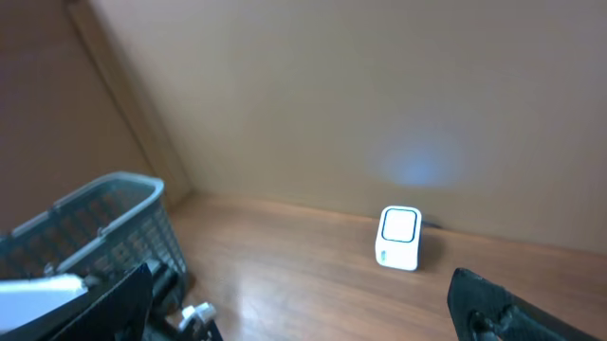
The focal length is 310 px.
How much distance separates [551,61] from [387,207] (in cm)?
41.3

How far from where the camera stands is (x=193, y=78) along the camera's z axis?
892mm

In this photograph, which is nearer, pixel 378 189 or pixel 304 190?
pixel 378 189

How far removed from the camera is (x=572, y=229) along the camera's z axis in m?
0.61

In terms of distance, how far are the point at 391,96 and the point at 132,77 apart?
0.85 metres

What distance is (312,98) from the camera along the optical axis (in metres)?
0.74

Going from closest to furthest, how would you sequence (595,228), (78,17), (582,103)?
1. (582,103)
2. (595,228)
3. (78,17)

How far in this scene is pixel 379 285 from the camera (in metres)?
0.66

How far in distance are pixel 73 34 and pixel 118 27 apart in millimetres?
120

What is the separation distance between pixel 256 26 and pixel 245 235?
56.9 cm

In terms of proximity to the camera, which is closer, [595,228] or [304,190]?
[595,228]

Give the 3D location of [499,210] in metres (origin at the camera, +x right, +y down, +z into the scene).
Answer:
(0.431, 0.090, 0.662)

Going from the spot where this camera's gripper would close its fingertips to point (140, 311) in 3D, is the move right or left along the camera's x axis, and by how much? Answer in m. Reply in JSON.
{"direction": "left", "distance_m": 0.046}

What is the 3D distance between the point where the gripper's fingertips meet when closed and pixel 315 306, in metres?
0.62

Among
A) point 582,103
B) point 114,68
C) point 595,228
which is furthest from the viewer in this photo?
point 114,68

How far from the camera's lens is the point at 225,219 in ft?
3.31

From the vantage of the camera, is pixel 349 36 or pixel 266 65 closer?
pixel 349 36

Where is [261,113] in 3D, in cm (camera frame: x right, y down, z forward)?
(-10.7, -15.3, 83.9)

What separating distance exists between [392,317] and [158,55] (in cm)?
92.1

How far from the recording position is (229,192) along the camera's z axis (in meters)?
1.13

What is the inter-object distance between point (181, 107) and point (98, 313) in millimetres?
1008

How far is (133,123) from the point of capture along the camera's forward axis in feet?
3.43

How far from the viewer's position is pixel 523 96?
0.53 m

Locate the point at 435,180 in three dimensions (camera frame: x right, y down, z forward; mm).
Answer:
(307, 25, 697)

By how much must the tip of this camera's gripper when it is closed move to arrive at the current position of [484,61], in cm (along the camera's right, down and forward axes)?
(31.6, -22.1, 43.0)

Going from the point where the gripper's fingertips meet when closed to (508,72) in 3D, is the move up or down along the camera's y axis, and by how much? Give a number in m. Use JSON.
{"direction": "up", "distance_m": 0.200}

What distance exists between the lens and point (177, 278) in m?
0.56
